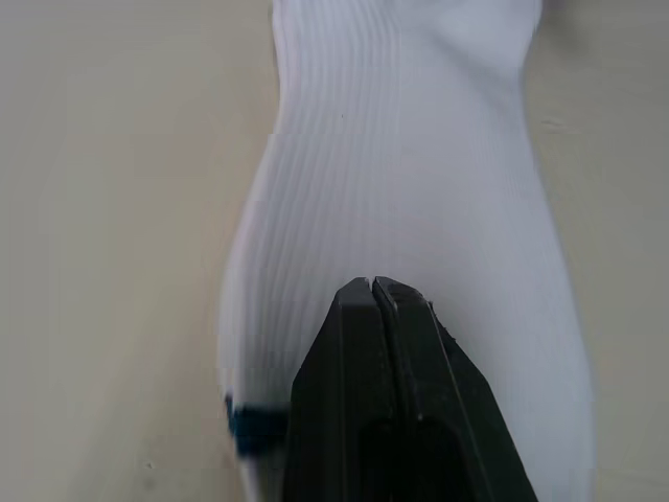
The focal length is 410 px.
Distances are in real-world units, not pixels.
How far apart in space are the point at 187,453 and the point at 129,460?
1.9 centimetres

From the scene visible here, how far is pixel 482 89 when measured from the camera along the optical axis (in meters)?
0.140

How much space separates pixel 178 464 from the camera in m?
0.095

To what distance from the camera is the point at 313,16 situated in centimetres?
14.2

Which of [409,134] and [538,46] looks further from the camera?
[538,46]

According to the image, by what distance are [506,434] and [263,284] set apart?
0.183ft

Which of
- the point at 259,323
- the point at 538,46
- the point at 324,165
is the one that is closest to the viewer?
the point at 259,323

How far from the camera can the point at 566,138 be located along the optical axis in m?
0.142

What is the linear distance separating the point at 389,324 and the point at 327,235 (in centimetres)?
3.9

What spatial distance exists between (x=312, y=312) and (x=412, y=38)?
10.5 centimetres

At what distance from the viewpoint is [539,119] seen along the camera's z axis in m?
0.144

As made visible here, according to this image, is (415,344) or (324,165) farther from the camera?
(324,165)

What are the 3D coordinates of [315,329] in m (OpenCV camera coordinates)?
(-0.004, 0.017, 0.087)

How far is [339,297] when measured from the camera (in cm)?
7.6

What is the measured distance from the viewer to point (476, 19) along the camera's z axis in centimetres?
15.3

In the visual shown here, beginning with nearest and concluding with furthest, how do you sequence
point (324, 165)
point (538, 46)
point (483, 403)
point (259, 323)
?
point (483, 403) < point (259, 323) < point (324, 165) < point (538, 46)

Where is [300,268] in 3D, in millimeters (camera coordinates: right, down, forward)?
(-8, 4, 96)

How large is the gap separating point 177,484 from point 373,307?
6.4 cm

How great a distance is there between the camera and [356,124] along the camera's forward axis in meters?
0.124

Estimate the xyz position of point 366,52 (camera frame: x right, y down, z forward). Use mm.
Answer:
(10, -65, 136)

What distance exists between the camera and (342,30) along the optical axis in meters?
0.138

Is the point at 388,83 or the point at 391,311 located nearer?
the point at 391,311
